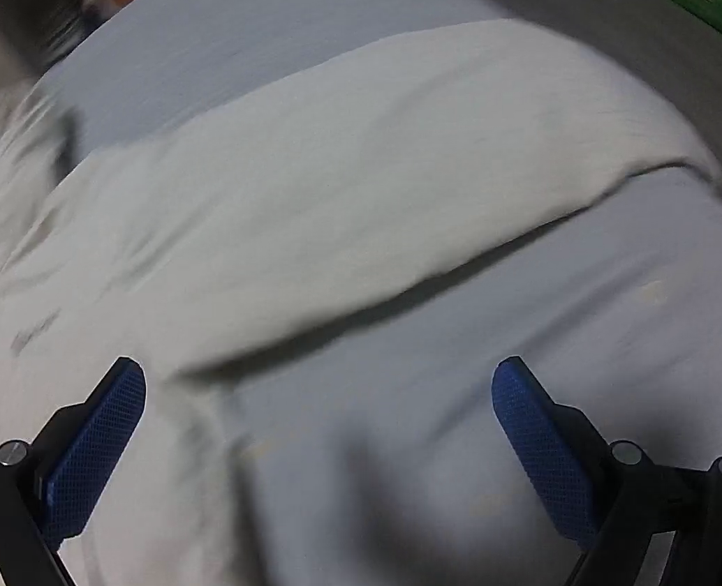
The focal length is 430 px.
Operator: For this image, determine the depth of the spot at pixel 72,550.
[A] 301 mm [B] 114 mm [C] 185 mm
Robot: C
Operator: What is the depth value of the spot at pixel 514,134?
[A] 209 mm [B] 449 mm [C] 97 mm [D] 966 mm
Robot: A
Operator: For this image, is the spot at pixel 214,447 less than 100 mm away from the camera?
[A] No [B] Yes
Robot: A
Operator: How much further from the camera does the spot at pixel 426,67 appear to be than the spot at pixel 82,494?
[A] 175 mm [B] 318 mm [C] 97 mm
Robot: A
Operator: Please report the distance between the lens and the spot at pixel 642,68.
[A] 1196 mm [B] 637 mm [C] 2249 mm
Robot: B
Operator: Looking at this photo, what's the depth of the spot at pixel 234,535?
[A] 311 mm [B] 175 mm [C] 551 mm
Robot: B
